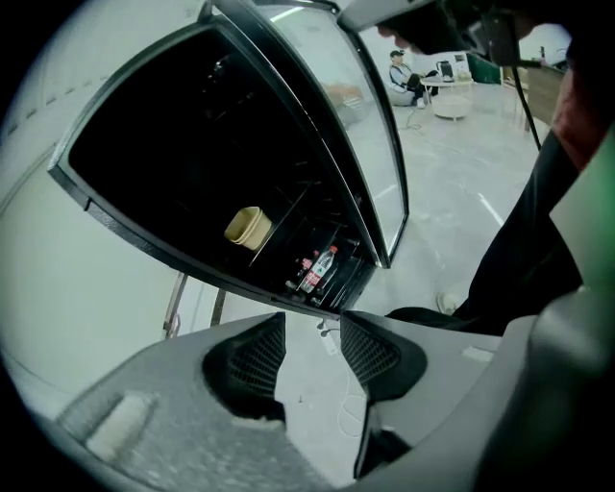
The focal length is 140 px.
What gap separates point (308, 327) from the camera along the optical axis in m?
0.732

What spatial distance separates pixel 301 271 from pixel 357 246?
0.913 feet

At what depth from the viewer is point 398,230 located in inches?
29.58

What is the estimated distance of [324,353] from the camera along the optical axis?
62.7 centimetres

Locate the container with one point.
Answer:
[248, 228]

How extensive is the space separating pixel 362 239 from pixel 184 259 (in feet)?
1.824

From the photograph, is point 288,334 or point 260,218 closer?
point 260,218

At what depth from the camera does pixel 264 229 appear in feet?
1.257

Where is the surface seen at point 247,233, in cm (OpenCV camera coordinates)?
(-15.5, -2.5, 34.4)

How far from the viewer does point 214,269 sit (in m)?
0.226

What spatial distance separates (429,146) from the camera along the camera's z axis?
91.3cm

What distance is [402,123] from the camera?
124.2cm

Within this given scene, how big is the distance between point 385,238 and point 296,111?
2.095 ft

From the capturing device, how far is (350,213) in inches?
17.18

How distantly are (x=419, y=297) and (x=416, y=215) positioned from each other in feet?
1.593

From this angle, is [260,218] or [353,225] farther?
[353,225]

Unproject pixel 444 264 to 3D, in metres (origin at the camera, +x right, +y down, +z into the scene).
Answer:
(0.679, 0.111, 0.570)

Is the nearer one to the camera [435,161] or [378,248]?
[378,248]
